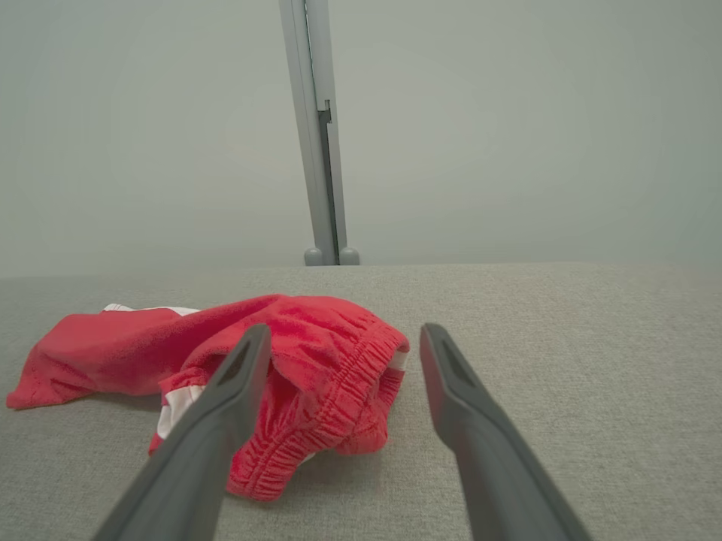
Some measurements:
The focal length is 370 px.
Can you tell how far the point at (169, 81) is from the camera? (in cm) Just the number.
62.5
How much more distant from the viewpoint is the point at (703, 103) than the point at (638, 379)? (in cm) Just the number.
32.7
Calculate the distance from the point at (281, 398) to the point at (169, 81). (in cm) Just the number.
66.9
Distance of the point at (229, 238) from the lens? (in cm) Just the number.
76.1
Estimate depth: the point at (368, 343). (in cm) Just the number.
16.3
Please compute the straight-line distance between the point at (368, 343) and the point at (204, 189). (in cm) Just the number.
65.6
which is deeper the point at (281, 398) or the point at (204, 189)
point at (204, 189)
